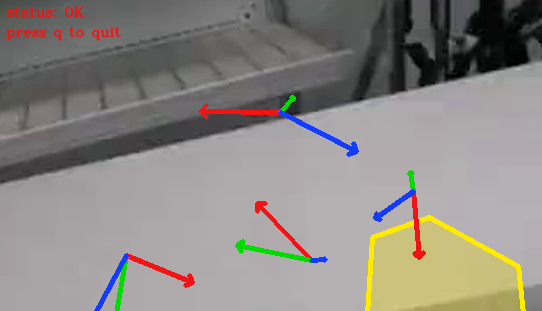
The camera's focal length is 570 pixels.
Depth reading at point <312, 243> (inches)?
12.0 in.
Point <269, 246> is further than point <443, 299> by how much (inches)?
2.2 in.
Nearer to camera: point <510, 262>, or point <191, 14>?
Point <510, 262>.
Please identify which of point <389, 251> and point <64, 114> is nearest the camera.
Point <389, 251>.
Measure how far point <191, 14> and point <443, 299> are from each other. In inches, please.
38.9 in.
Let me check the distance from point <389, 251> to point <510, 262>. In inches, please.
2.1 in.
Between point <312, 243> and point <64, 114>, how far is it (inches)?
24.5 in.
